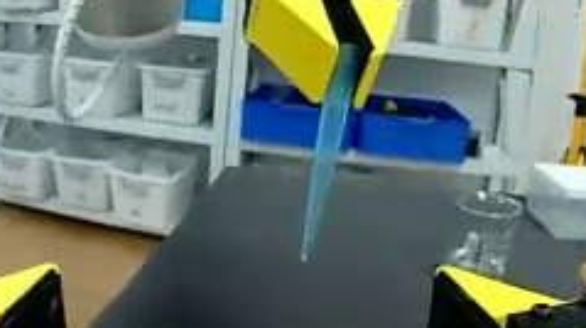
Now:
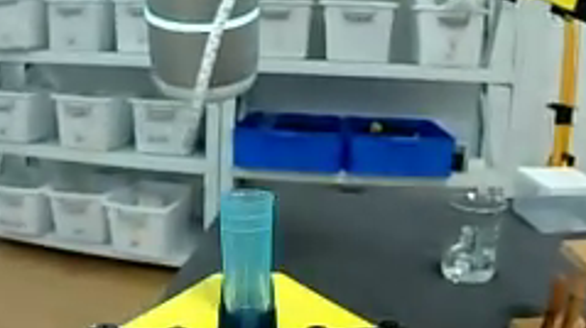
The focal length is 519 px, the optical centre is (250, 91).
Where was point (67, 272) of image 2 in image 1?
[71, 239]
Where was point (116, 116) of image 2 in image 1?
[124, 81]
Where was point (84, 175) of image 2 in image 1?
[90, 140]
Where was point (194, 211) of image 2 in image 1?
[199, 183]
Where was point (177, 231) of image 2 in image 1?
[180, 202]
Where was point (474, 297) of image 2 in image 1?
hidden
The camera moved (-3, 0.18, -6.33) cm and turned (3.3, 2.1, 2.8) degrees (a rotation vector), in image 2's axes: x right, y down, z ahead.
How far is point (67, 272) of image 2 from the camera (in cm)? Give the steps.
Match in image 1: (71, 239)
Lens distortion: too large to triangulate
Depth ≈ 203.7 cm
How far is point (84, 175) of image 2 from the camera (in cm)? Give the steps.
Match in image 1: (90, 140)
Lens distortion: too large to triangulate
Depth ≈ 236.7 cm
